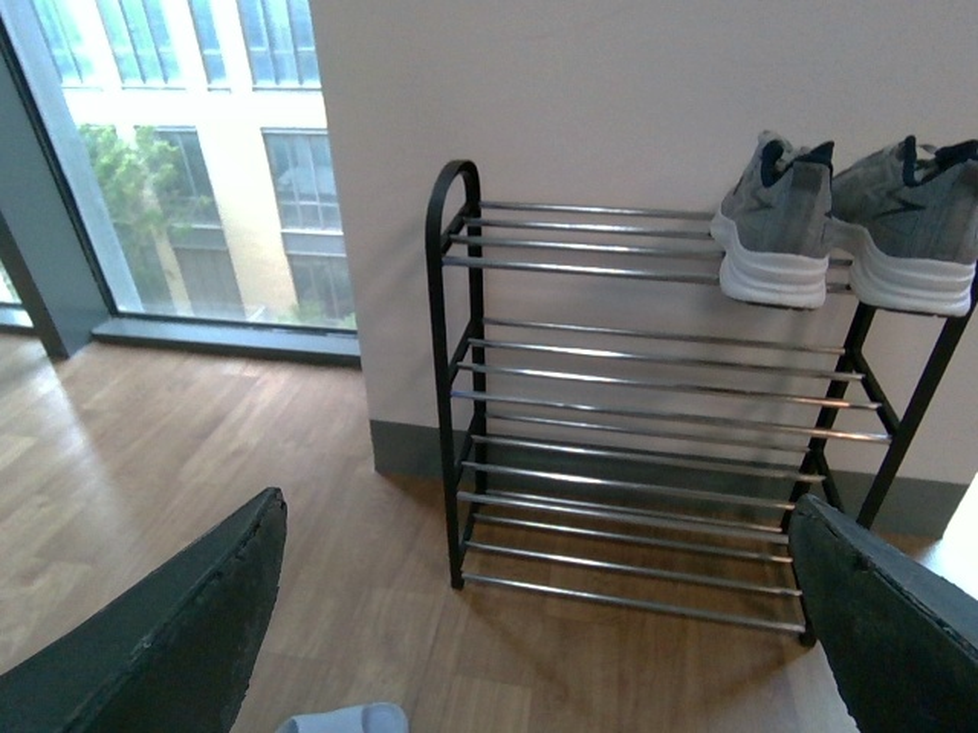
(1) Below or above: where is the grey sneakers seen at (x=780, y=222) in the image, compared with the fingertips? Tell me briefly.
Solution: The grey sneakers seen at (x=780, y=222) appears above the fingertips in the image.
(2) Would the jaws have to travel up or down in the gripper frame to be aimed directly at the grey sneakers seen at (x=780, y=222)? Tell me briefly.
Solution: Shift down.
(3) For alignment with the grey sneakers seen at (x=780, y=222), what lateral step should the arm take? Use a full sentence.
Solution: The off-center distance of the grey sneakers seen at (x=780, y=222) from the gripper centerline is 8.4 inches right.
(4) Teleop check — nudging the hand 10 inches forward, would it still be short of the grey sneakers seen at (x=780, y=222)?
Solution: yep
